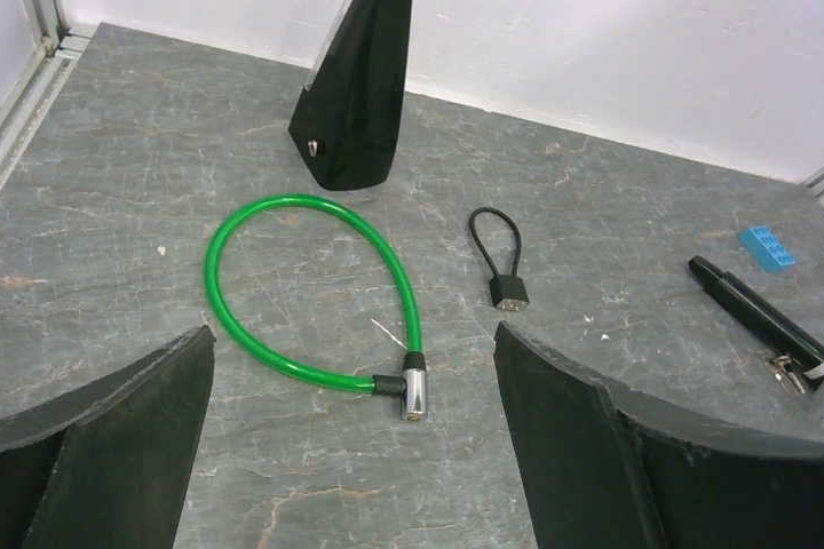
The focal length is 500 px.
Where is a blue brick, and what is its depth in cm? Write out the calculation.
Position in the image: (762, 245)
Opposite edges: (749, 228), (783, 268)
Size in the image = sqrt((783 - 749)^2 + (268 - 228)^2) = 52 px
Physical size: about 6.5 cm
Distance from the camera = focal length * physical size / size in the image = 500 * 6.5 / 52 = 62.5 cm
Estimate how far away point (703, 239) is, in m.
0.660
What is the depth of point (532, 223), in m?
0.591
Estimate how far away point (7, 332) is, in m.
0.374
